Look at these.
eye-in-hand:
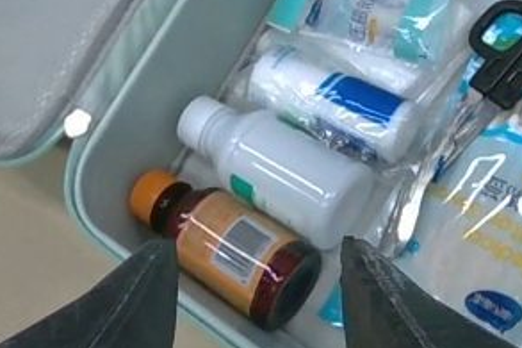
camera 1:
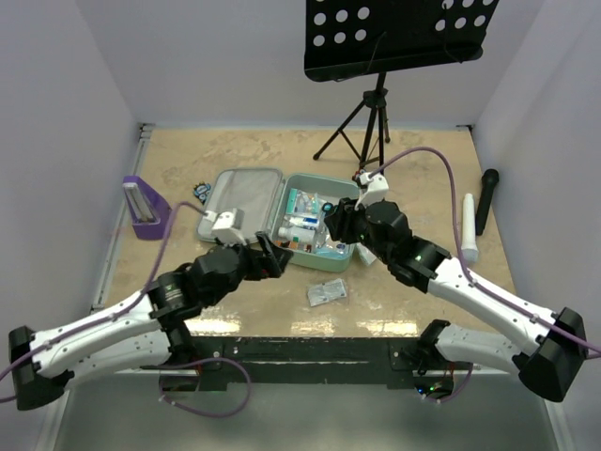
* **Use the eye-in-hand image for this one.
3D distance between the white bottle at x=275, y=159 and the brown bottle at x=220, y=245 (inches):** 2
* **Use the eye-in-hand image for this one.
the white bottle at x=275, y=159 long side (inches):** 4
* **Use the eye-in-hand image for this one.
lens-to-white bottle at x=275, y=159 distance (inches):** 13
